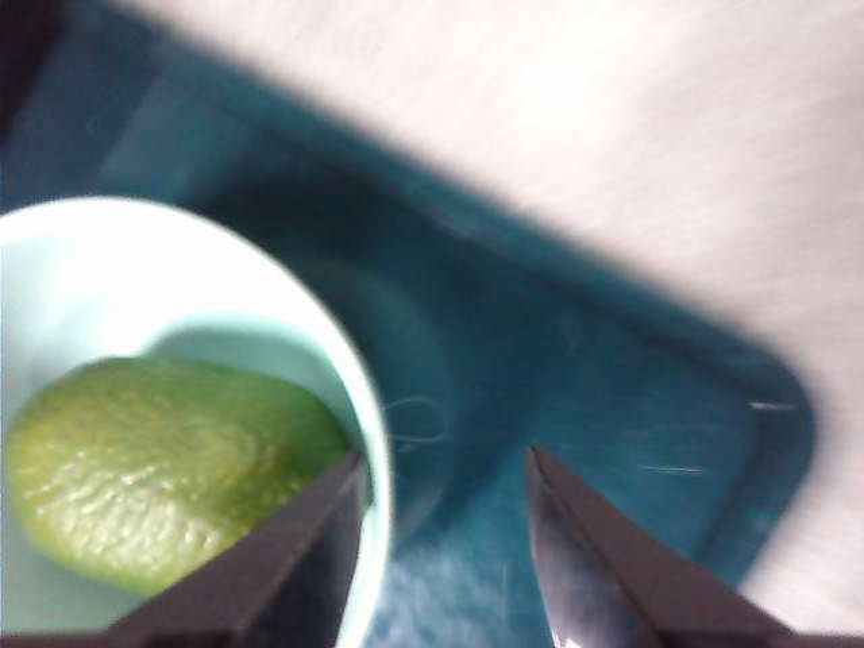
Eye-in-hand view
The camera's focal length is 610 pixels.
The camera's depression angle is 82 deg.
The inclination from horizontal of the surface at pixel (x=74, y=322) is 53 deg.
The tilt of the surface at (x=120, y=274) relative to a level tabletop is 55 deg.
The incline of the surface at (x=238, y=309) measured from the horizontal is 30 deg.
